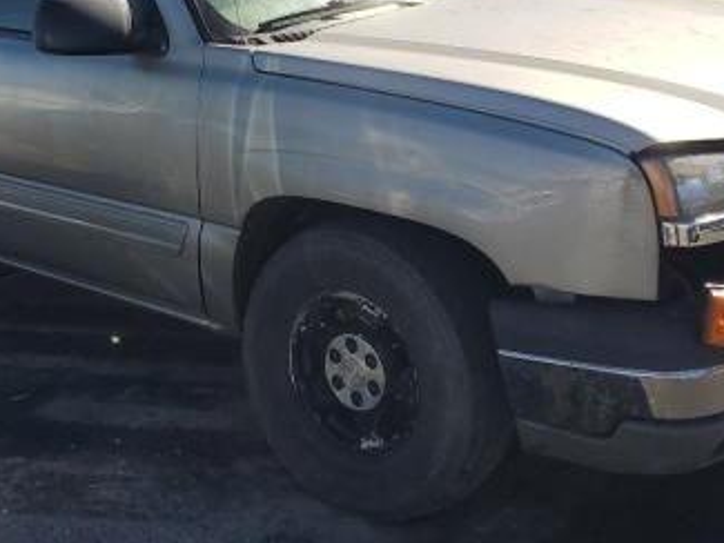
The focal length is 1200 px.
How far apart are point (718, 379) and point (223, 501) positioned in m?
1.54

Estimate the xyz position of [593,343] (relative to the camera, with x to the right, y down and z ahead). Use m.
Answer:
(0.55, 0.17, 2.92)

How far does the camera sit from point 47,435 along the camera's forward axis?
4.11 metres

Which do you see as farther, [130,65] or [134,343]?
[134,343]

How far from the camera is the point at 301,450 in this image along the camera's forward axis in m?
3.61

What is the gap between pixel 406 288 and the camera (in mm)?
3172

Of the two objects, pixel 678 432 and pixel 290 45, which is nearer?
pixel 678 432

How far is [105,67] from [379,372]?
1.33 m

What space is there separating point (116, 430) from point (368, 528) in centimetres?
109

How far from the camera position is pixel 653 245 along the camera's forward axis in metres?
2.83

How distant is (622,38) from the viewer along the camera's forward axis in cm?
348

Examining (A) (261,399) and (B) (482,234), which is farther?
(A) (261,399)

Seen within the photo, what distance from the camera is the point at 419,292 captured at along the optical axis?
3.15 meters

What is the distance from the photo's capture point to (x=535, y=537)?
3.46 metres

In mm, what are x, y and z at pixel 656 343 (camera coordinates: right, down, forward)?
(682, 166, 2880)

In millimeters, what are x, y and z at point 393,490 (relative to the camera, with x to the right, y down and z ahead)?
(84, 610, 3423)

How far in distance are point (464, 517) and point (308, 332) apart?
0.70 meters

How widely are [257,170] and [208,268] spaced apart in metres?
0.44

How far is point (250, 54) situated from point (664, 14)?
53.2 inches

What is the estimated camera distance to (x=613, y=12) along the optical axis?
12.6ft

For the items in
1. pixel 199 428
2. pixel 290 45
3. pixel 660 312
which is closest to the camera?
pixel 660 312

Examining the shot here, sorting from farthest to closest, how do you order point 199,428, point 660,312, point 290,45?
1. point 199,428
2. point 290,45
3. point 660,312

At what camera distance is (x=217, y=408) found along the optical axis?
14.0 ft
